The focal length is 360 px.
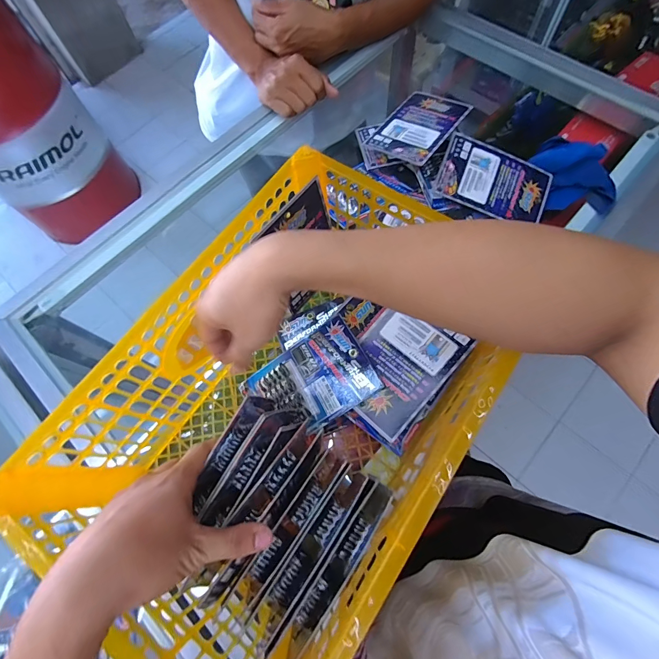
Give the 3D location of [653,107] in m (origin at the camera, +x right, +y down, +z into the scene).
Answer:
(0.539, -0.369, 0.592)

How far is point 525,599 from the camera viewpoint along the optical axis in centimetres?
24.7

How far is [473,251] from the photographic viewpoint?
0.745 feet

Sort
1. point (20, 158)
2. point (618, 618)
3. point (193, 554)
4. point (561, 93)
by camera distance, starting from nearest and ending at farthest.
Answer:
point (618, 618) → point (193, 554) → point (561, 93) → point (20, 158)

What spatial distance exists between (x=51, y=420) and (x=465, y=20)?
3.120ft

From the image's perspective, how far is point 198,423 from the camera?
17.73 inches

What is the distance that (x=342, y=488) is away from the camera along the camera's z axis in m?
0.410

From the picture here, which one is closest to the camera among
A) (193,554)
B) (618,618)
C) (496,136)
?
(618,618)

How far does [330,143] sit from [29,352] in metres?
0.757

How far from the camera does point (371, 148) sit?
21.39 inches

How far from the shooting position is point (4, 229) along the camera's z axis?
6.100ft

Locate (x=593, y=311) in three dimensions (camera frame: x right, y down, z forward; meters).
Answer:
(0.157, -0.011, 0.212)

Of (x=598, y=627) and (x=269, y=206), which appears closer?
(x=598, y=627)

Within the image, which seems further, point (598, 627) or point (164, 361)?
point (164, 361)

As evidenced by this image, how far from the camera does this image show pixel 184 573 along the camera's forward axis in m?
0.248

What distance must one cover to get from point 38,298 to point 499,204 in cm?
70.3

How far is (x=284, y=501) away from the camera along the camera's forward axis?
0.328 metres

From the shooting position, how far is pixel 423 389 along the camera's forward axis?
0.390 m

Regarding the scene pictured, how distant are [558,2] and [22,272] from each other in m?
2.540

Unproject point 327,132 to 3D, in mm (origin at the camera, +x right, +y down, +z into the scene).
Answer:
(-4, -468, 845)

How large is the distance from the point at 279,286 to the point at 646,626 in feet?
0.960

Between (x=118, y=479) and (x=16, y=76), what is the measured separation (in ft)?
5.550

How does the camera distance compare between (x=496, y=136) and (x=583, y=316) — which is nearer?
(x=583, y=316)
